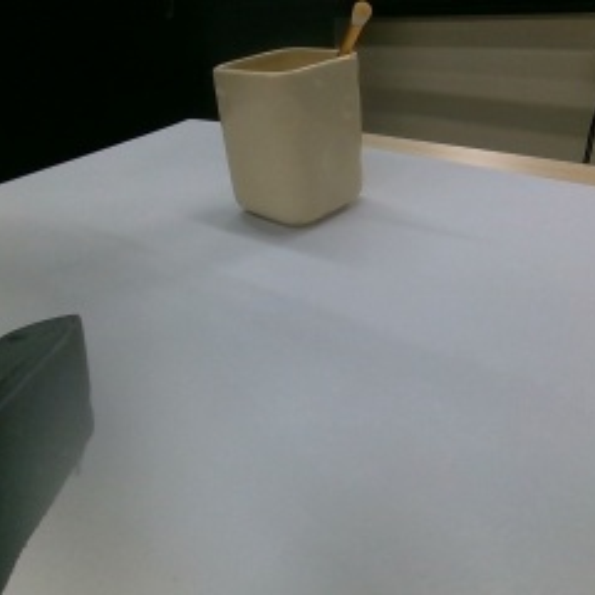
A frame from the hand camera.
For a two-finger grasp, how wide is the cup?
Close to 9.8 cm.
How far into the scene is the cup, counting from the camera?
Approximately 33.6 cm.
